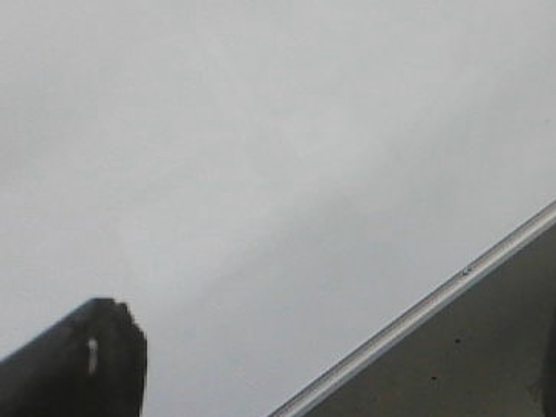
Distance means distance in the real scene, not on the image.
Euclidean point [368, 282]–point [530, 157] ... 13.2 centimetres
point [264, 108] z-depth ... 36.6 centimetres
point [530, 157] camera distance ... 46.6 centimetres
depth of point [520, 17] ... 41.1 centimetres
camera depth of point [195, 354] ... 41.5 centimetres
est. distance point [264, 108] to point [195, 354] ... 14.2 centimetres
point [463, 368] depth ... 112.3 centimetres
